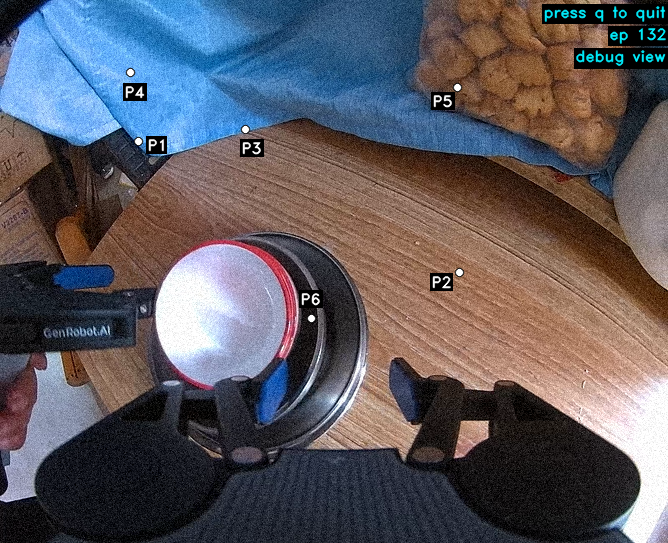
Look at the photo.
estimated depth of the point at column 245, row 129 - 34cm.
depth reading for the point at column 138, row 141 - 30cm.
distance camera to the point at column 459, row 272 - 23cm.
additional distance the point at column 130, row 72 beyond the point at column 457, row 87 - 5cm.
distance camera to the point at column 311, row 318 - 17cm.
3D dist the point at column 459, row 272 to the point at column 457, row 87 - 14cm.
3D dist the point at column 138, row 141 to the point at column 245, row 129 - 15cm.
